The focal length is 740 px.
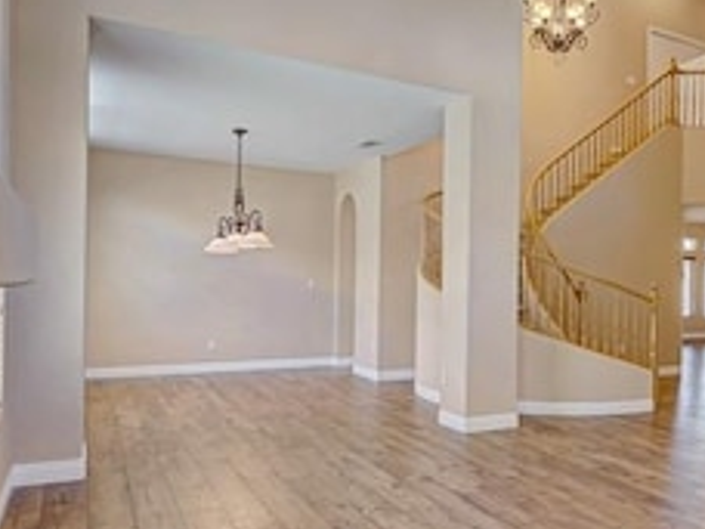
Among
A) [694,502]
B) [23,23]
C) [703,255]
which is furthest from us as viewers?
[703,255]

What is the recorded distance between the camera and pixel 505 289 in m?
6.44

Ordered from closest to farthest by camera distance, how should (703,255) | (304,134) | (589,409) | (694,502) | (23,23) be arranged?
(694,502), (23,23), (589,409), (304,134), (703,255)

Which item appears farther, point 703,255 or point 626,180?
point 703,255

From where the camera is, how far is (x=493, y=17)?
649 centimetres

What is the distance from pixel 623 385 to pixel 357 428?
8.77 ft

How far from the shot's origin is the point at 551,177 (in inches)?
397

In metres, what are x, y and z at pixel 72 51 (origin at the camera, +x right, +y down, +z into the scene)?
(-1.56, -1.29, 5.32)

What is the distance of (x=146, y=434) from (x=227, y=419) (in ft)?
2.62

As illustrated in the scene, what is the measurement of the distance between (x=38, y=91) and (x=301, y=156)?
4.92 metres

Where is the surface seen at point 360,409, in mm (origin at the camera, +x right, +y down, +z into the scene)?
(186, 1491, 7733)

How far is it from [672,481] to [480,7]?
4287 mm

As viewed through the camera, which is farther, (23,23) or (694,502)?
(23,23)

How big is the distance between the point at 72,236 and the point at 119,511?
5.56 feet

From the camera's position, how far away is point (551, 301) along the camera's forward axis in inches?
319

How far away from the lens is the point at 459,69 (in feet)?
20.9

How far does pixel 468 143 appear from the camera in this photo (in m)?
6.41

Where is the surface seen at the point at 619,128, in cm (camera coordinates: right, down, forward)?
(386, -196, 1001)

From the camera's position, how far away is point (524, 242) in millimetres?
8361

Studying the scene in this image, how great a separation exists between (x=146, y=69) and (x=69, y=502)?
10.7 ft

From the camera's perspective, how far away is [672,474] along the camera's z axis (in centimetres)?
464

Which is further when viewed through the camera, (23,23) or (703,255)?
(703,255)

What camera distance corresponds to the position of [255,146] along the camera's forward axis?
9.55 metres
